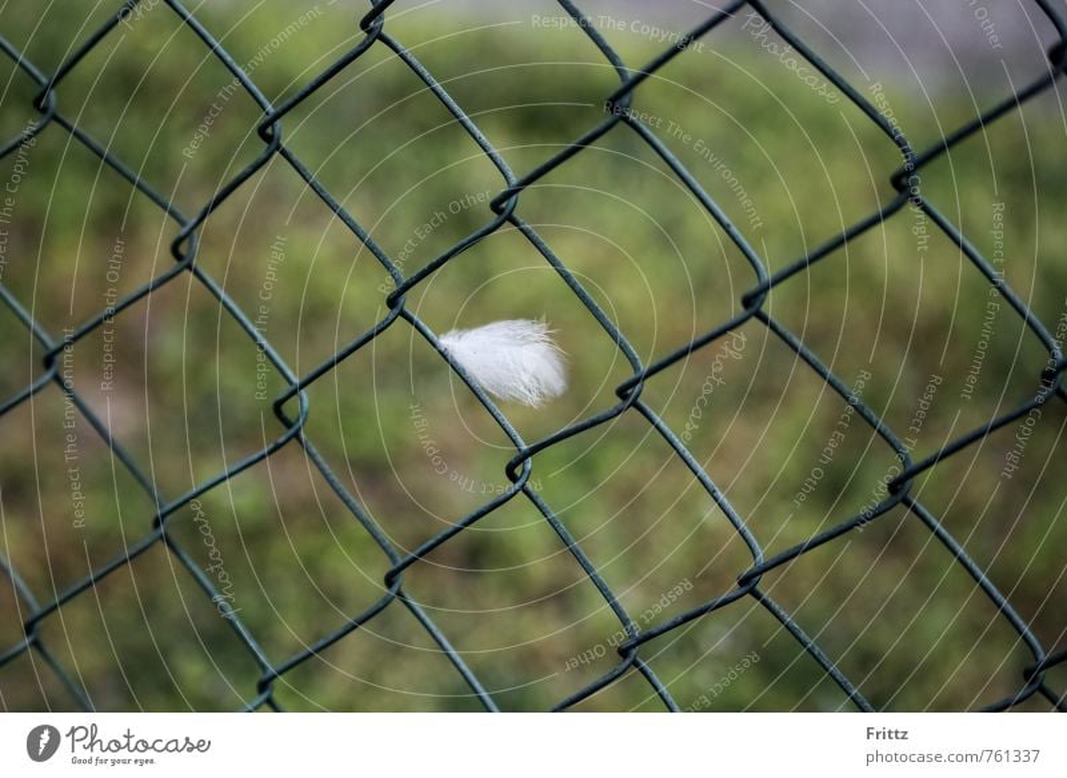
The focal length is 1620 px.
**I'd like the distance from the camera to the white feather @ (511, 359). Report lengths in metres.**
About 0.470 m from the camera.

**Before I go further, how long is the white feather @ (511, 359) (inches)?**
Somewhere around 1.5 in.

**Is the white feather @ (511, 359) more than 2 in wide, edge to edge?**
No.

